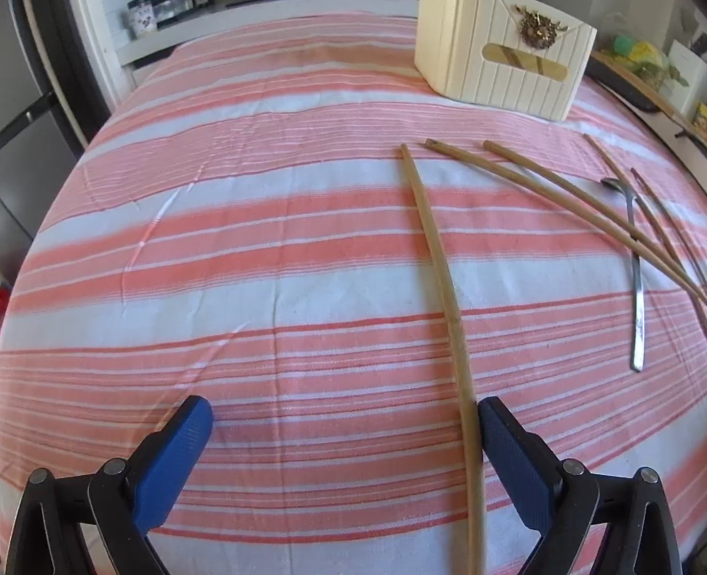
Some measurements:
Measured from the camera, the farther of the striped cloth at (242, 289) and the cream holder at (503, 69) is the cream holder.
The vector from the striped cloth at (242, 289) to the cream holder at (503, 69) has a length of 28.3 cm.
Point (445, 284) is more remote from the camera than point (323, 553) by 6.0 cm.
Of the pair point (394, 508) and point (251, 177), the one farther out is point (251, 177).
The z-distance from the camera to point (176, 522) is 7.9 cm.
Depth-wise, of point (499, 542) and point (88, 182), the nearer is point (499, 542).
